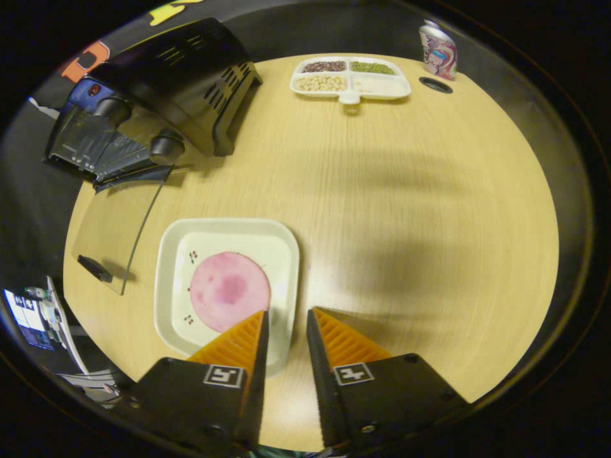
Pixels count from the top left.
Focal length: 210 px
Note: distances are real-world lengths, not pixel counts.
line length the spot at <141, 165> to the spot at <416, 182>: 33.3 cm
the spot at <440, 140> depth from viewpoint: 16.5 cm
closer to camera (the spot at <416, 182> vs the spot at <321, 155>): the spot at <416, 182>
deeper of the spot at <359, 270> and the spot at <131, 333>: the spot at <131, 333>
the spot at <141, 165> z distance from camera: 20.4 cm
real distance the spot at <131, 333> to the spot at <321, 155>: 38.2 cm
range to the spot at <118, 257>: 21.9 cm
